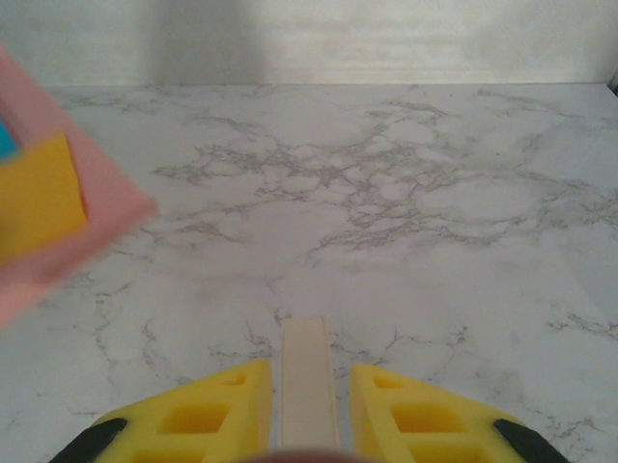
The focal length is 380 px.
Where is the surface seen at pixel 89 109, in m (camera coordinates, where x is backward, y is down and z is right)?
(-0.473, -0.157, -0.275)

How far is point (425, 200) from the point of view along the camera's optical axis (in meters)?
0.372

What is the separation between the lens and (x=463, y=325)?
29.1 centimetres

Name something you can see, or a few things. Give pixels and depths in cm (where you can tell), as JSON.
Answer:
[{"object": "pan", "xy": [68, 242], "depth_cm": 11.9}, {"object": "orange-yellow scrap", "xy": [38, 198], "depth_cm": 12.9}, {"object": "flat cream stick", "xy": [309, 376]}]

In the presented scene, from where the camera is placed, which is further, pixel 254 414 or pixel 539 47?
pixel 539 47

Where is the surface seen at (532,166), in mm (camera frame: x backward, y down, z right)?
(-399, -72, 237)

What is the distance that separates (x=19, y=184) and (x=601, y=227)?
0.430 metres

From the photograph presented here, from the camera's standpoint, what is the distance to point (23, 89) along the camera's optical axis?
0.163m

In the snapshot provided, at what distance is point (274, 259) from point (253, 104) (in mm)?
238

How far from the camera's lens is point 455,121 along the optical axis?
17.66 inches

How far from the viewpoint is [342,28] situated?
44.3 cm

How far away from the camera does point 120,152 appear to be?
0.420 meters

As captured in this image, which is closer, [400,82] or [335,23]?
[335,23]

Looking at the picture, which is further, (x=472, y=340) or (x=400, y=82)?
(x=400, y=82)

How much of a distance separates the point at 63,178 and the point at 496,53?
50.5cm

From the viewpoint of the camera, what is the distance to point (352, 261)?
0.328 meters

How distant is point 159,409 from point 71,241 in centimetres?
7.7

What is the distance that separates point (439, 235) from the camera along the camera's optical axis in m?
0.344
